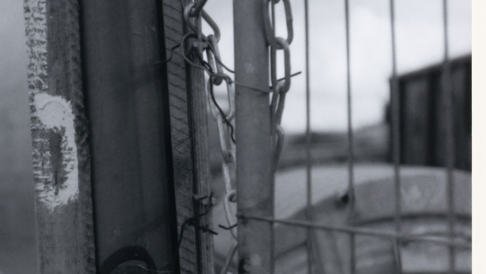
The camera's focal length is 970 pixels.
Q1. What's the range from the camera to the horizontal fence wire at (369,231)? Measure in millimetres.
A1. Close to 1104 mm.

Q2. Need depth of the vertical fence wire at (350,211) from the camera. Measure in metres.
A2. I'd estimate 1.165 m.

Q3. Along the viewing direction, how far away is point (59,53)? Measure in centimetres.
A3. 136.6 cm from the camera.

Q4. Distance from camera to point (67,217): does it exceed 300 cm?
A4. No

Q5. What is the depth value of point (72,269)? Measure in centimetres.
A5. Around 138.7 cm.

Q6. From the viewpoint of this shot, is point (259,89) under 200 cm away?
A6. Yes

